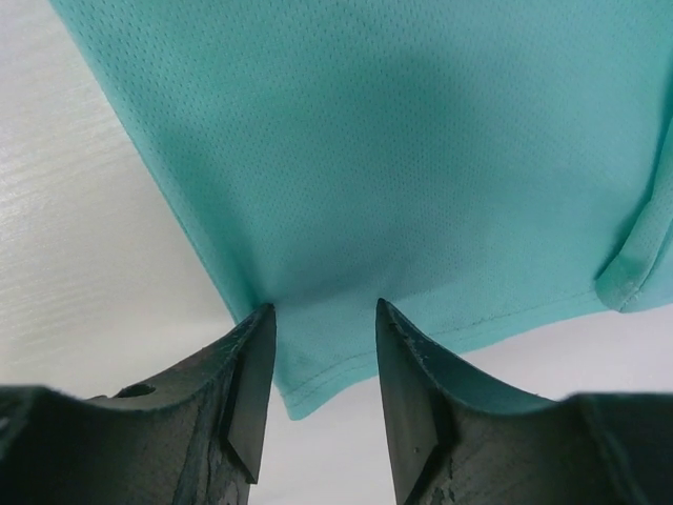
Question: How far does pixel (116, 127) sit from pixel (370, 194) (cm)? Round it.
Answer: Straight line: 7 centimeters.

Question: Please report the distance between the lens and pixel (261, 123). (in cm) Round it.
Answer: Estimated at 11 centimeters.

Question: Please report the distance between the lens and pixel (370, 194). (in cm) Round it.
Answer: It's 12 centimeters away.

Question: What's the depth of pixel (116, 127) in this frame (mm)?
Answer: That's 103 millimeters.

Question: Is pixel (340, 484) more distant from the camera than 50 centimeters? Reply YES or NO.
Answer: NO

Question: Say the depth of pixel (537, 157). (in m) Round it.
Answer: Estimated at 0.12 meters.

